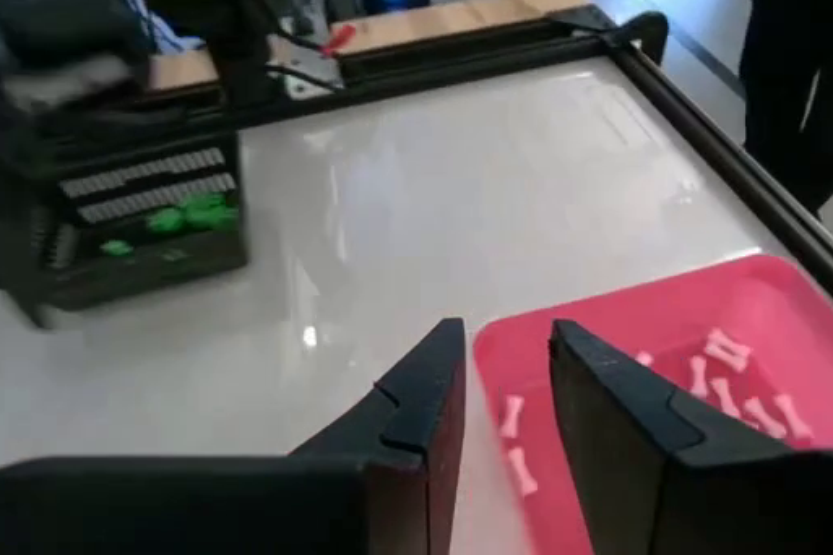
Would the gripper be moving away from the small white bone at (755, 409) if it traveled left?
(a) No (b) Yes
Answer: (b)
To line up with the pink bin at (752, 297), should the gripper sidestep left or right?
(a) right (b) left
Answer: (a)
with the small white bone at (755, 409) as reference, is the pink bin at (752, 297) up or down in the image
(a) down (b) up
Answer: (b)
